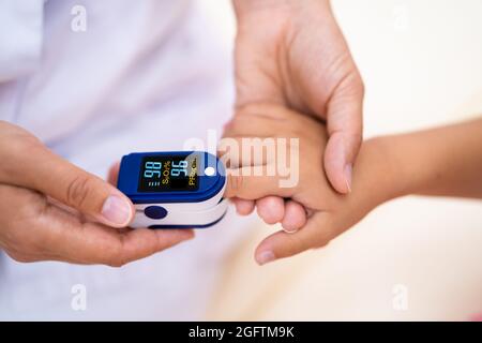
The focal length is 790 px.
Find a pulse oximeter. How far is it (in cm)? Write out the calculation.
Pixel: (174, 189)
Endpoints: (118, 180), (226, 200)
Apparent span = √((226 − 118)² + (200 − 180)²) = 110 px
Actual span ≈ 5.5 cm
Depth = focal length × actual span / apparent span = 790 × 5.5 / 110 = 39.5 cm
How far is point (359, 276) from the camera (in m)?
0.488
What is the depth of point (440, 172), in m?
0.470
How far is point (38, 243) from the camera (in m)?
0.394
